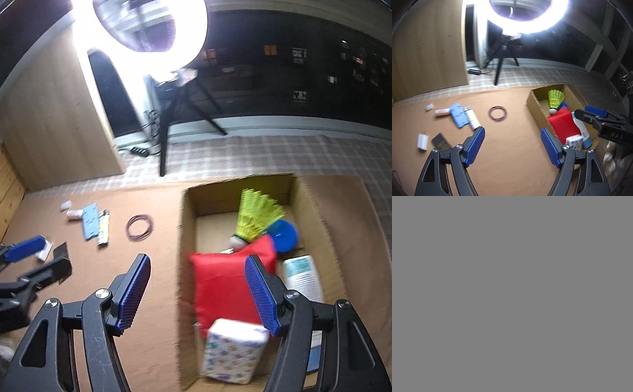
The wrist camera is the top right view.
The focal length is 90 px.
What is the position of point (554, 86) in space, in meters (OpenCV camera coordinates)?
(0.149, -0.060, 0.307)

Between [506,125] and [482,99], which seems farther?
[482,99]

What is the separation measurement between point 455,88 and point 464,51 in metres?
0.15

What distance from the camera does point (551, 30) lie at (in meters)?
0.36

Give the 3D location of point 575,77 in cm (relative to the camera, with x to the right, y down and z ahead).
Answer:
(42.3, -17.5, 51.3)

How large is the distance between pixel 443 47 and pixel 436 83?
154mm

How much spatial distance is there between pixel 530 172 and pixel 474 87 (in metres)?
0.34

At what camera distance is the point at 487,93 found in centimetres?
32.0

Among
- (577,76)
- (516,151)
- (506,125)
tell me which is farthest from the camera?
(577,76)

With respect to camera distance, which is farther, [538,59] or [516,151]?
[538,59]

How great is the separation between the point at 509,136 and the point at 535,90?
15.4 cm

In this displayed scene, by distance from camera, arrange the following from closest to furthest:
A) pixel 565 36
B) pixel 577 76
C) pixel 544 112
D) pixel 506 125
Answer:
pixel 506 125 < pixel 544 112 < pixel 565 36 < pixel 577 76

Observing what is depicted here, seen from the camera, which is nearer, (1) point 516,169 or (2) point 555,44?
(1) point 516,169

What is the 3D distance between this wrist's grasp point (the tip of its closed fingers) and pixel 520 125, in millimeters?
139

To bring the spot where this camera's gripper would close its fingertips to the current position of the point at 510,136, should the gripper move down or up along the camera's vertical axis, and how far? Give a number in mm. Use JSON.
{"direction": "down", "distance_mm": 57}

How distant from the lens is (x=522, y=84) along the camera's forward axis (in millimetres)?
378

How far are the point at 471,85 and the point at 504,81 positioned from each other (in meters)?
0.14

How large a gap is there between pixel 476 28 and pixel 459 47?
11.3 cm

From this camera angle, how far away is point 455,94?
303mm

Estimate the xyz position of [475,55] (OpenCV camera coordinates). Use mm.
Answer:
(-174, -221, 365)

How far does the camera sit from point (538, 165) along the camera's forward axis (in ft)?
0.65

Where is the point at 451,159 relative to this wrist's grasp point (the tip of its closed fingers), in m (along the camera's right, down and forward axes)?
(-0.048, 0.010, -0.080)

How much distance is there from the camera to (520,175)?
17.9 centimetres

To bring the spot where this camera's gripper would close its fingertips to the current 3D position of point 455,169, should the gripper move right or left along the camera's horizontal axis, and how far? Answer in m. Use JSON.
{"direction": "left", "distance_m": 0.041}

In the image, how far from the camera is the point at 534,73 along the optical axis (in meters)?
0.45

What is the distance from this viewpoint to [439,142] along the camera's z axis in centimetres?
19.0

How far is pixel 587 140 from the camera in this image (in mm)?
215
